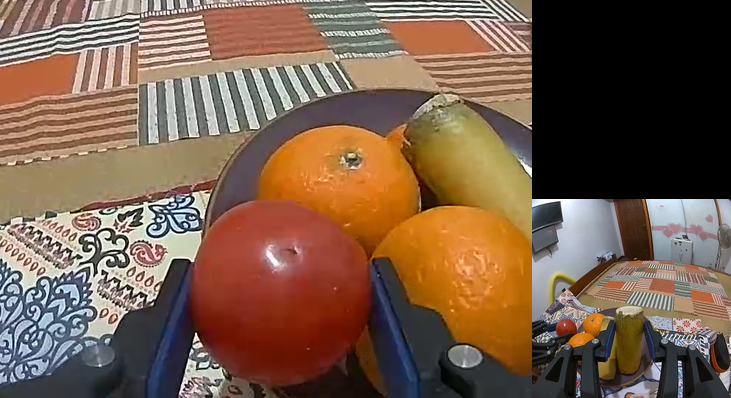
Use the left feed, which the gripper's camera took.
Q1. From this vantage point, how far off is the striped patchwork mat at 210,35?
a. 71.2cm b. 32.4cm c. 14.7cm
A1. a.

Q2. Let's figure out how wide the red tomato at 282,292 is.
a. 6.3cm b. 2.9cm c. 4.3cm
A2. c.

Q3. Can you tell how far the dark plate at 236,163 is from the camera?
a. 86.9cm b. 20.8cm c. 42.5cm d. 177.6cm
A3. b.

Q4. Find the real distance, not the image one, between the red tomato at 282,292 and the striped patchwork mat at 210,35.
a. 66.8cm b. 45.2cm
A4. a.

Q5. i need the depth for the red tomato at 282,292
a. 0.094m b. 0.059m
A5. a.

